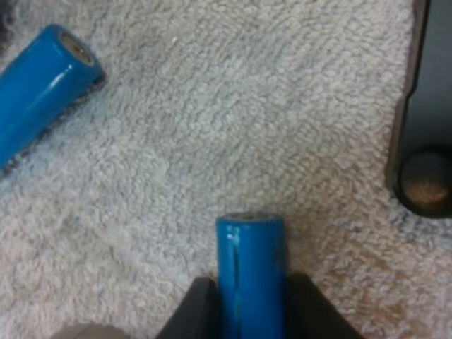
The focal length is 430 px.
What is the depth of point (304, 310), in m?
0.079
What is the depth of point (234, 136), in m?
0.119
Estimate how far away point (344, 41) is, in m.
0.110
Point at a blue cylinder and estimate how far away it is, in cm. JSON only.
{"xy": [250, 238], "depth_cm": 8.8}
